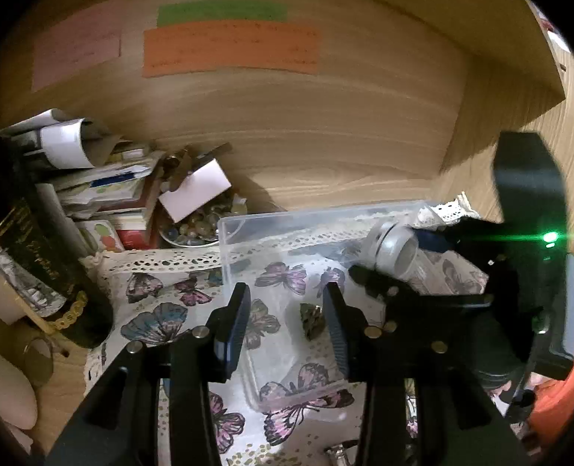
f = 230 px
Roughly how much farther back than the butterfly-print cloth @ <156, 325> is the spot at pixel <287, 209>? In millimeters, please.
I'd say 183mm.

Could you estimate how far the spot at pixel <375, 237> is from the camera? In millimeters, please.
Somewhere near 145mm.

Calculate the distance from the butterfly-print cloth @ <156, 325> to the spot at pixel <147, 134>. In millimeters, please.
About 214mm.

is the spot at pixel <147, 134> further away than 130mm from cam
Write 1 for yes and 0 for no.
1

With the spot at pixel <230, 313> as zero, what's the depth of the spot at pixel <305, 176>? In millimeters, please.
Looks like 240mm.

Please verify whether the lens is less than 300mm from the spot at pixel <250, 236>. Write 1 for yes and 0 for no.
1

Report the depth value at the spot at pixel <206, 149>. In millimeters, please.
About 259mm.

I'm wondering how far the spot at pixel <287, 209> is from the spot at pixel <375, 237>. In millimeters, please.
Close to 225mm.

